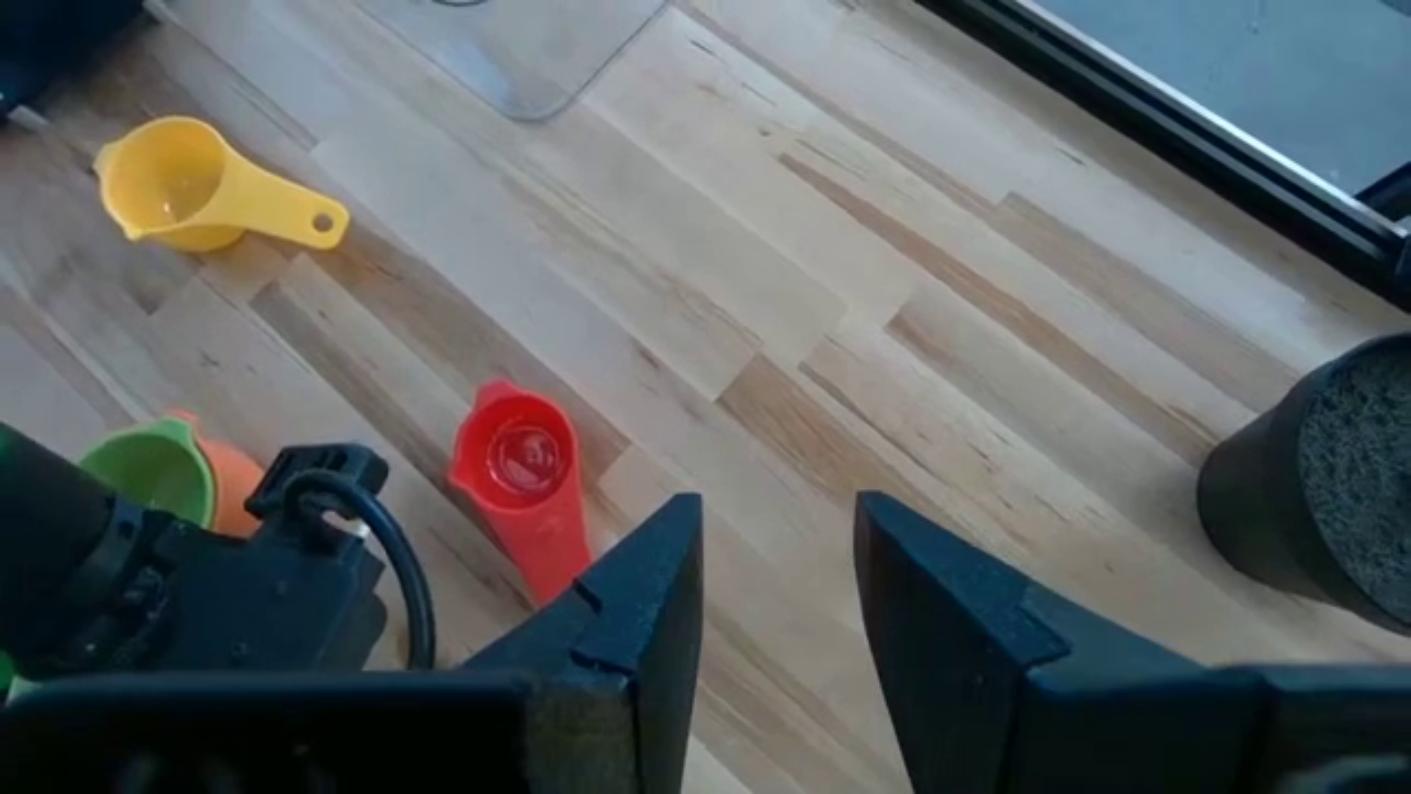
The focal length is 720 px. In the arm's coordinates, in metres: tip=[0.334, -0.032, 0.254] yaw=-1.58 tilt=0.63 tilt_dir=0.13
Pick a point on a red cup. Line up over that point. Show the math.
Red cup: at (521, 468)
Spot straight below the gripper: (796, 574)
Error right in the picture ≈ -0.143 m
Error up in the picture ≈ 0.054 m
Picture right, in the arm's axes = (cos(yaw), sin(yaw)) = (cos(-1.58), sin(-1.58)) = (-0.009, -1.000)
Picture up, in the arm's axes = (-sin(yaw), cos(yaw)) = (1.000, -0.009)
Move = error right × picture right + error up × picture up = -0.143 × (-0.009, -1.000) + 0.054 × (1.000, -0.009) = (0.055, 0.143) m
Goal = tip + move = (0.334, -0.032) + (0.055, 0.143) = (0.389, 0.111) m
Distance to move = √(0.055² + 0.143²) = 0.153 m
Already lined up (within 0.02 m)? 0.153 ≥ 0.02, so no
